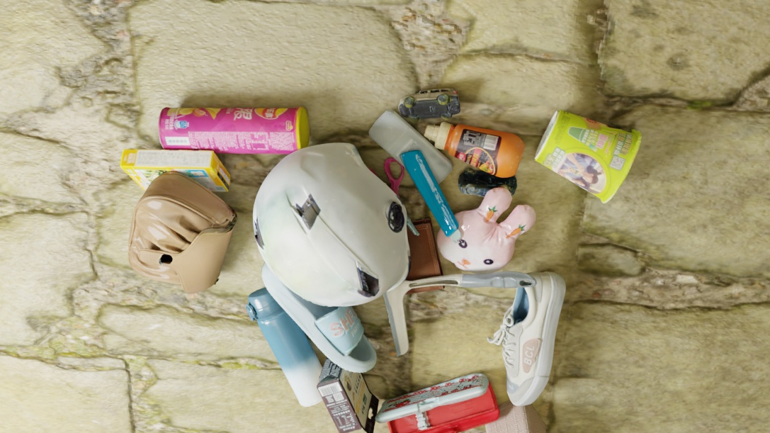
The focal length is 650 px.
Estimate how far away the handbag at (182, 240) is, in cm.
100.5
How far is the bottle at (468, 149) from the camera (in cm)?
96.9
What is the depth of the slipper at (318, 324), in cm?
106.2
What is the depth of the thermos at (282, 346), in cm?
110.9
